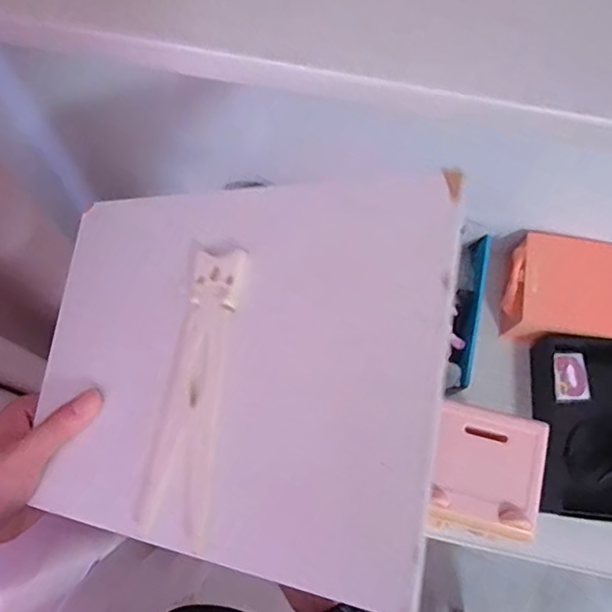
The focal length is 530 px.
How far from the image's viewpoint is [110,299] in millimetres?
324

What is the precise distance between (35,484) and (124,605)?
23.1cm

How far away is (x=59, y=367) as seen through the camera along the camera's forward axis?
12.69 inches

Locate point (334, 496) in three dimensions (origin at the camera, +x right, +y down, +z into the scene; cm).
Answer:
(1.2, 8.7, 23.5)

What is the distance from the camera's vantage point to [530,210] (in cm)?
70.5

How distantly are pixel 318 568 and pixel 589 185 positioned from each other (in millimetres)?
608

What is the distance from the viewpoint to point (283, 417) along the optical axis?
0.257 metres

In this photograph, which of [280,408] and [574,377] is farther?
[574,377]

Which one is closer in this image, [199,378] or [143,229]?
[199,378]

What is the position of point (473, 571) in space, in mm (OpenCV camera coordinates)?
(409, 662, 1294)

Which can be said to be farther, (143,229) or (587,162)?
(587,162)

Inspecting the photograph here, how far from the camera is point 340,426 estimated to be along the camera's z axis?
0.245 meters

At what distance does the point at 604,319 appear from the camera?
0.693m

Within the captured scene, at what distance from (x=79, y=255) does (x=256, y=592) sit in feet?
1.079

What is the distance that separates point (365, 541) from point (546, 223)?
1.960ft

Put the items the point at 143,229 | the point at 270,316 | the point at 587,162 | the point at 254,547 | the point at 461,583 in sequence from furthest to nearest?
1. the point at 461,583
2. the point at 587,162
3. the point at 143,229
4. the point at 270,316
5. the point at 254,547

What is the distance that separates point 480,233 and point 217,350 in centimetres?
54.5

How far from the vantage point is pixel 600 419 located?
0.670 metres

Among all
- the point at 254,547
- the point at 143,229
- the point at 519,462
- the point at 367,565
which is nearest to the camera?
the point at 367,565

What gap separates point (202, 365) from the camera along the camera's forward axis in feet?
0.902

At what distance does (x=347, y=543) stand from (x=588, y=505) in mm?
556

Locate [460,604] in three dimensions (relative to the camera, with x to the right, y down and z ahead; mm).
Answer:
(378, 745, 1287)

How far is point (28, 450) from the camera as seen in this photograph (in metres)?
0.290
